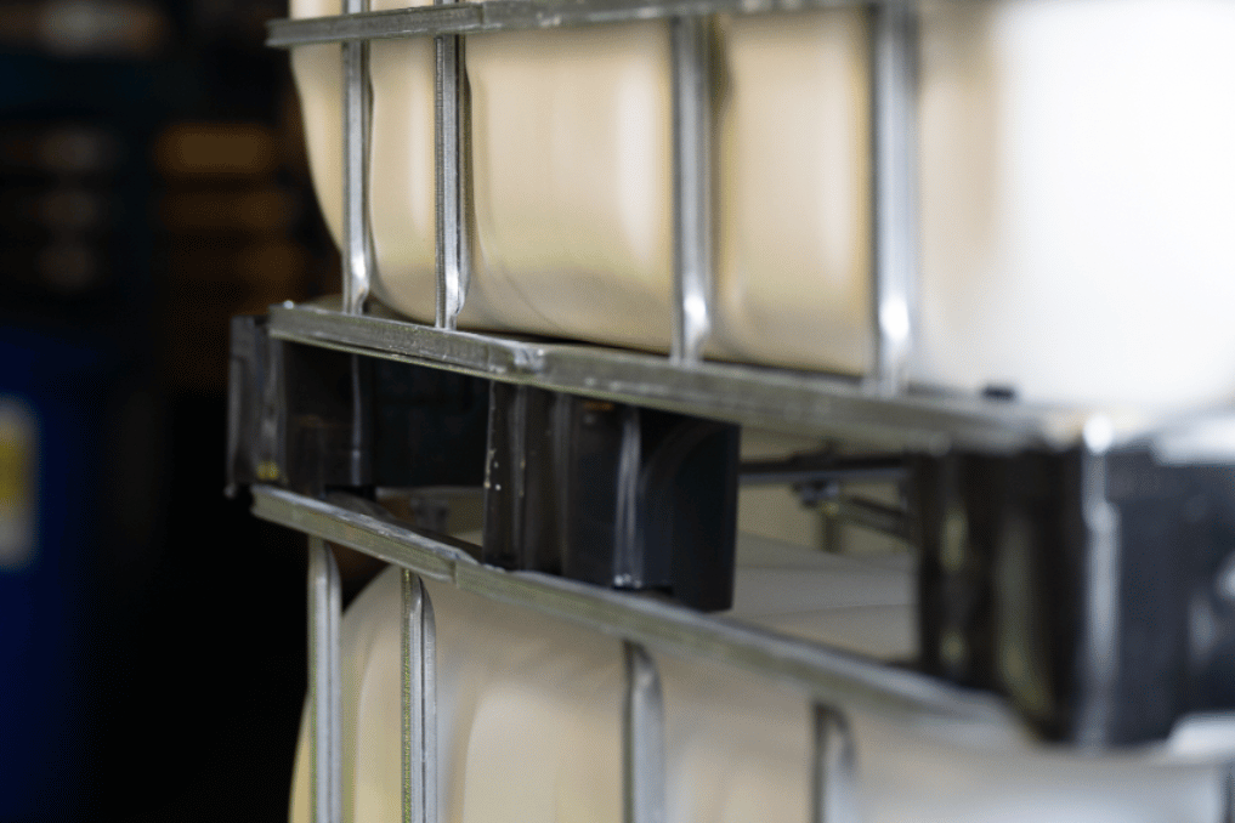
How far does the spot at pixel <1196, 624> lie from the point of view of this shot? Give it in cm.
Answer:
Around 234.5 centimetres
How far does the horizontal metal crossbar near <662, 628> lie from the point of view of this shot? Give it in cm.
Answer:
Around 250.3 centimetres
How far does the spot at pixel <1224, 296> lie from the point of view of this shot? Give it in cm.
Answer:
Around 235.4 centimetres
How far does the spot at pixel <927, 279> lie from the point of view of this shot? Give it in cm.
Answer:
Around 238.8 centimetres
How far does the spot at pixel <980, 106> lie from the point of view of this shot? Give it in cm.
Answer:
Around 236.0 centimetres
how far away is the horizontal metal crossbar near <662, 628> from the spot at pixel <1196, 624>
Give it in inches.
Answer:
Around 18.4 inches
